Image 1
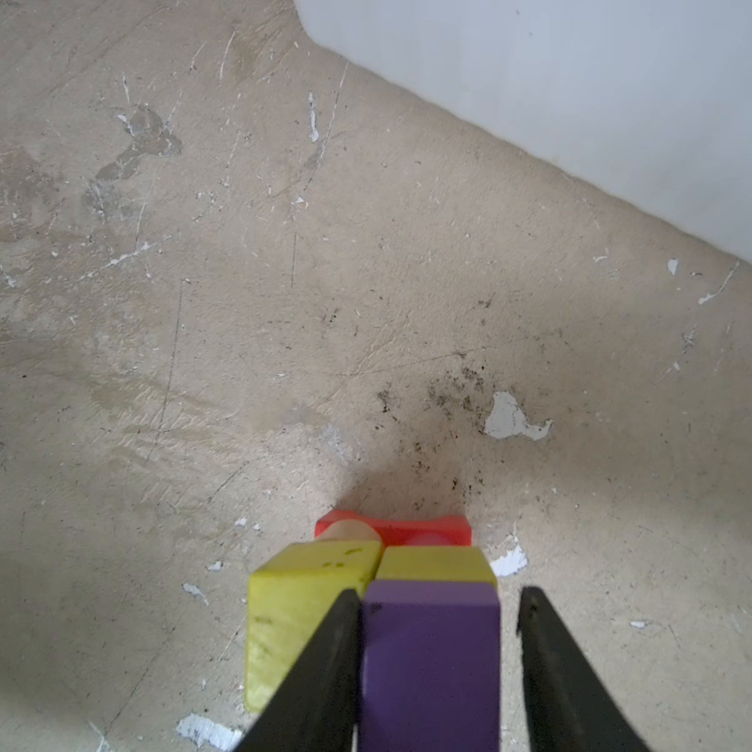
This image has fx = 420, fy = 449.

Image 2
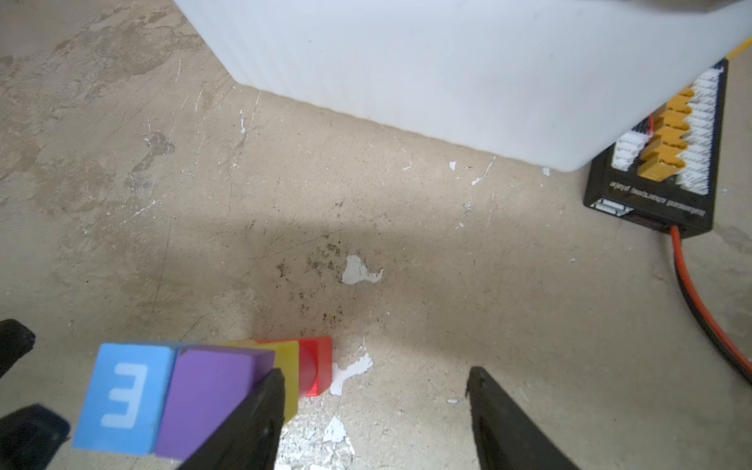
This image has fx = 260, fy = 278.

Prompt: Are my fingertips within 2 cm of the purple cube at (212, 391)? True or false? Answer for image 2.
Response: false

